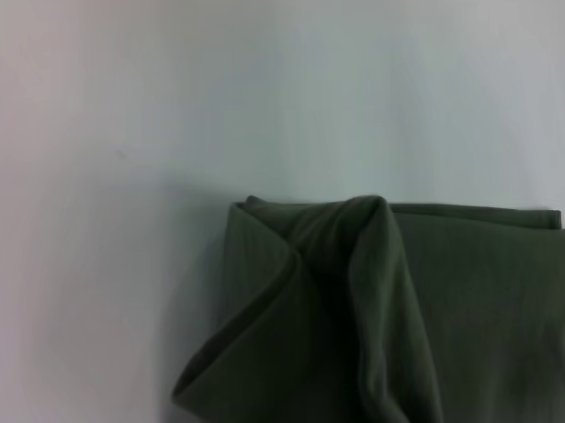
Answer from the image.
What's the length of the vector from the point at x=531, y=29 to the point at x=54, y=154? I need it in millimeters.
470 mm

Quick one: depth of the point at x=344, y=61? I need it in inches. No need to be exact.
14 in

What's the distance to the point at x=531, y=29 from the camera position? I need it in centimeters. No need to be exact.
54 cm

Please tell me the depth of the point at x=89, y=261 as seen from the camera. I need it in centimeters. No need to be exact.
24 cm

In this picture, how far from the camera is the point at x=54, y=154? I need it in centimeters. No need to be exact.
23 cm

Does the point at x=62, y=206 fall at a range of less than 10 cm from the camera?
No

